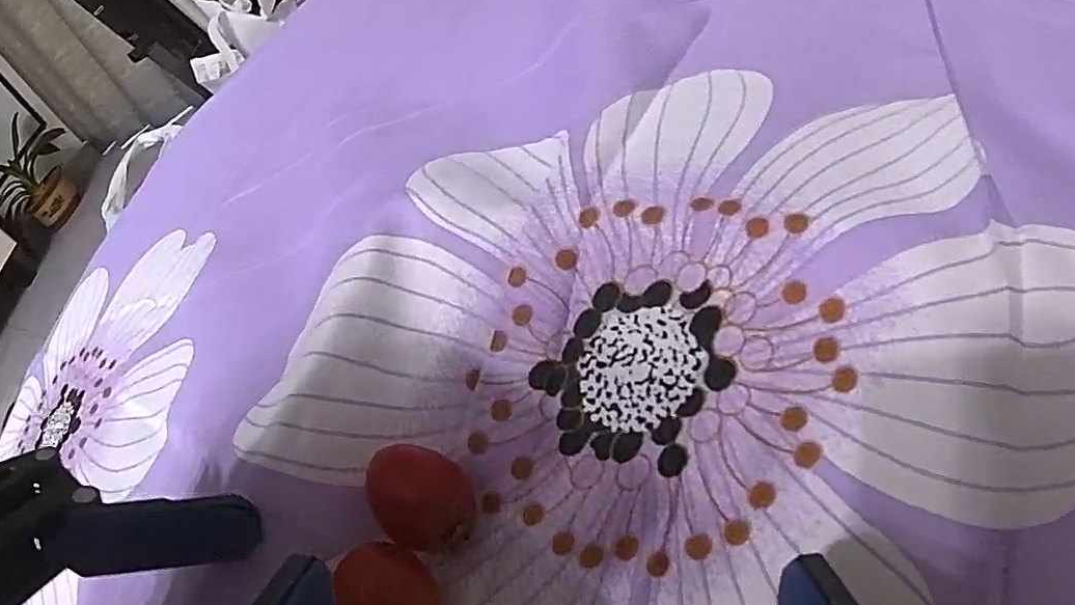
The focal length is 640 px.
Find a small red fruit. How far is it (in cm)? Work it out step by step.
Pixel: (420, 498)
Opposite edges: (366, 497), (474, 497)
Apparent size = 474 - 366 = 108 px
True size ~ 2.8 cm
Depth = focal length * true size / apparent size = 640 * 2.8 / 108 = 16.6 cm
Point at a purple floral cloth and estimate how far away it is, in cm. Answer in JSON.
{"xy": [968, 258], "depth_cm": 12.6}
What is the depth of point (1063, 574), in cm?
10.0
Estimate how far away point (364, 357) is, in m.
0.182
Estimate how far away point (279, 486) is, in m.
0.163
